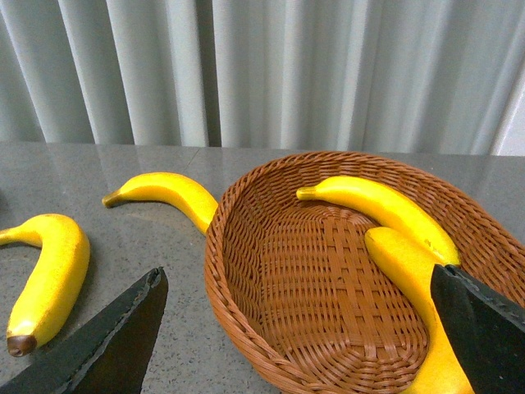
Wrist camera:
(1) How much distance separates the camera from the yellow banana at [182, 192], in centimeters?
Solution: About 40cm.
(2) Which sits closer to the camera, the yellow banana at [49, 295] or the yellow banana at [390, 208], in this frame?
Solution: The yellow banana at [49, 295].
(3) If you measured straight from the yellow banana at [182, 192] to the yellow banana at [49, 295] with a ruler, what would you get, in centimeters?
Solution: About 18cm.
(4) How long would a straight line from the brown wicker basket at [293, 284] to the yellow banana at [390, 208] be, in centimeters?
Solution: About 14cm.
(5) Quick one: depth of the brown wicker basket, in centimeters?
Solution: About 30cm.
